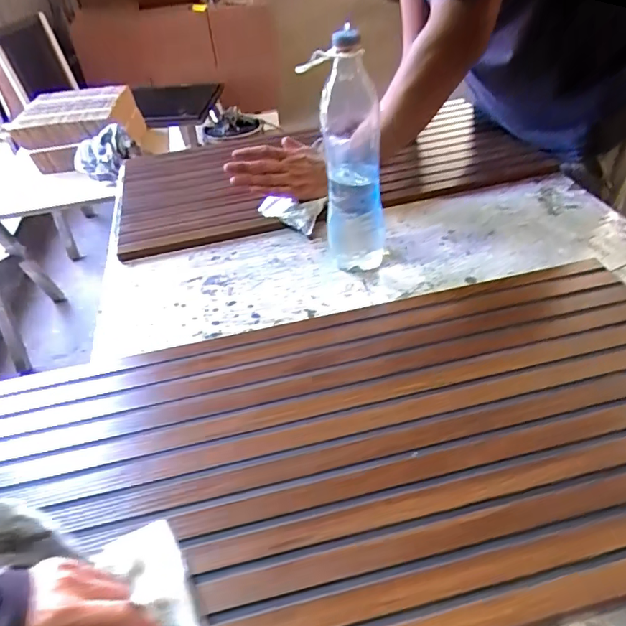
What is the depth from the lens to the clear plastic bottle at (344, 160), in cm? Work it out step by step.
Edge pixels: (334, 31), (379, 266)
Actual size across the line of sight: about 31.5 cm
Size in pixels = sqrt((379 - 334)^2 + (266 - 31)^2) = 239 px
Focal length: about 500 px
Depth = focal length * actual size / size in pixels = 500 * 31.5 / 239 = 65.9 cm
